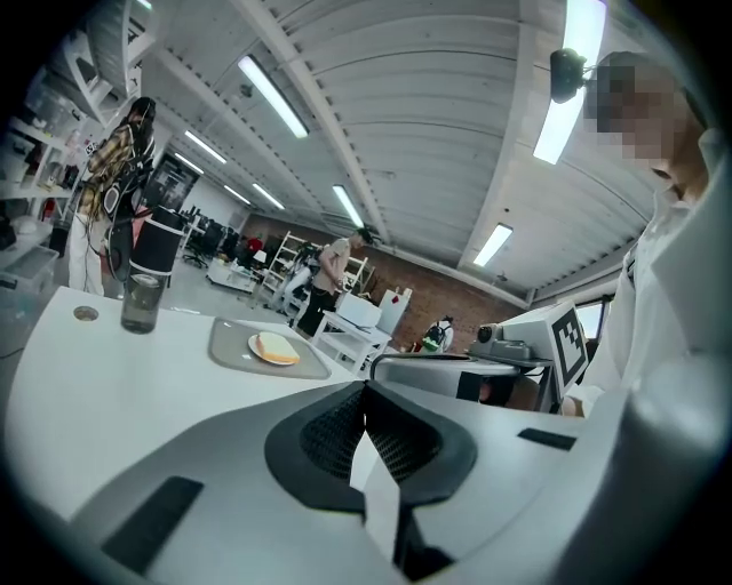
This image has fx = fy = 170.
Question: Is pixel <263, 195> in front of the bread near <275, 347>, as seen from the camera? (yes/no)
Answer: No.

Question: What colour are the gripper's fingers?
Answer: Black

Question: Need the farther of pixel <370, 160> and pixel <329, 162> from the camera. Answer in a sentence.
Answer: It's pixel <329, 162>.

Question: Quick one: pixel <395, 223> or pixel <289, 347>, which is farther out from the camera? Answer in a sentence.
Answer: The farther one is pixel <395, 223>.

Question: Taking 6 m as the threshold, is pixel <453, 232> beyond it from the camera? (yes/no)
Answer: No.

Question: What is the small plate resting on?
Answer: A grey tray

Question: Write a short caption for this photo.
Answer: A gripper's view of a white table in a busy workshop, with several people around.

